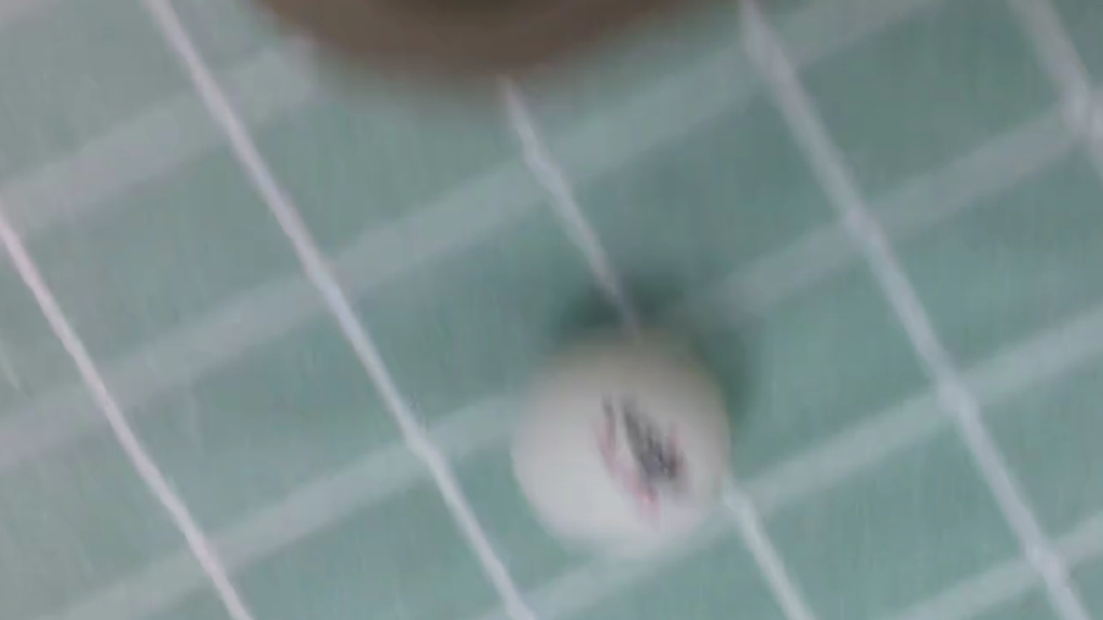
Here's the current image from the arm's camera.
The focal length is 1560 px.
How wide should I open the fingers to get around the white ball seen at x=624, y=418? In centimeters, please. Approximately 4.3 cm.
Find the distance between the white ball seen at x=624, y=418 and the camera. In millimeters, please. 308 mm or so.
